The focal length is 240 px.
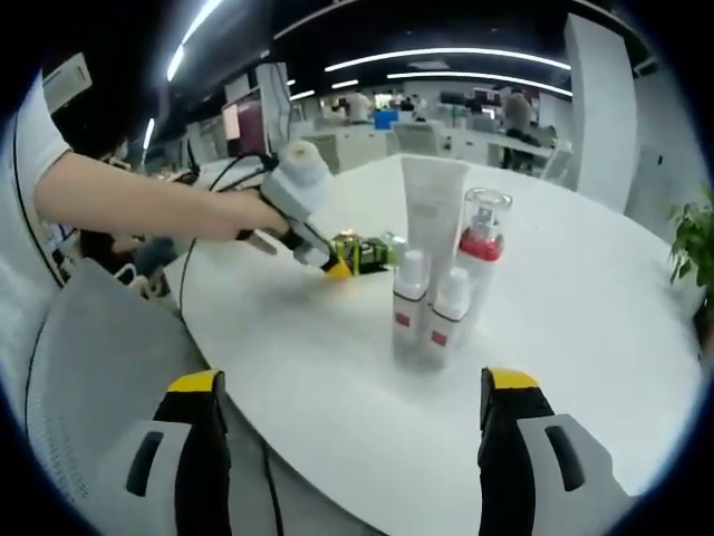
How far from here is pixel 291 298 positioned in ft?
1.122

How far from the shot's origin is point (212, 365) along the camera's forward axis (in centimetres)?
25.3

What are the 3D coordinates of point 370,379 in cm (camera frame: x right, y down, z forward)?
(1.9, 11.5, 22.8)

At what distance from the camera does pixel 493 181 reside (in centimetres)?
69.3

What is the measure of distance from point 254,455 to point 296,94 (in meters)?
5.910

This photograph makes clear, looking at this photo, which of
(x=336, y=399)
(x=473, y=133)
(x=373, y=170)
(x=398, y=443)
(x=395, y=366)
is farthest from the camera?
(x=473, y=133)

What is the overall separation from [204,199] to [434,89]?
575.3 cm

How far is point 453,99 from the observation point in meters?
3.838

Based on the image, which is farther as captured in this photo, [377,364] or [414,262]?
[377,364]

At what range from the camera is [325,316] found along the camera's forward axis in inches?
12.13

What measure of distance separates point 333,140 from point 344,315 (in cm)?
312.6

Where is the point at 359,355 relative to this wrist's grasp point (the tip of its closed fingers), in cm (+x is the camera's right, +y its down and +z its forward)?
(-0.4, 4.2, 12.6)

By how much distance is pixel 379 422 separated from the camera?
0.188m

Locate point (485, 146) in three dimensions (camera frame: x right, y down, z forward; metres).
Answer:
(1.272, -1.172, 1.790)

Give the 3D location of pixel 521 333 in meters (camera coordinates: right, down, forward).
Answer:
(0.213, 0.081, 0.236)

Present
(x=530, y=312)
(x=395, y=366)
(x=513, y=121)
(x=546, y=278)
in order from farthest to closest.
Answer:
1. (x=513, y=121)
2. (x=546, y=278)
3. (x=530, y=312)
4. (x=395, y=366)

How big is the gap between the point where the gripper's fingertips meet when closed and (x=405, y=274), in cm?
9.2

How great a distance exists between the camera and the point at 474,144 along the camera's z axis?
1.847 meters

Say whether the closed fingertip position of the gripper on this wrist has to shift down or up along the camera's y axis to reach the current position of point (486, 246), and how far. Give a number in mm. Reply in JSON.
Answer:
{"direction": "up", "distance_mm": 74}

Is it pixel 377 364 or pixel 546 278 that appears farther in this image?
pixel 546 278

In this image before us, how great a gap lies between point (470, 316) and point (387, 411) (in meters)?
0.123

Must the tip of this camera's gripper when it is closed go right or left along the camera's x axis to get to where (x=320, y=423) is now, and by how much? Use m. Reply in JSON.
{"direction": "left", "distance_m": 0.043}

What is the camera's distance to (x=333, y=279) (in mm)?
367

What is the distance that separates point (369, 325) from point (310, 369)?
9.0cm

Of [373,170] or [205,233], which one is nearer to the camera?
[205,233]

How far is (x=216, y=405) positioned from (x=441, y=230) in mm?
210

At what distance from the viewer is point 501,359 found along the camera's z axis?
217 millimetres
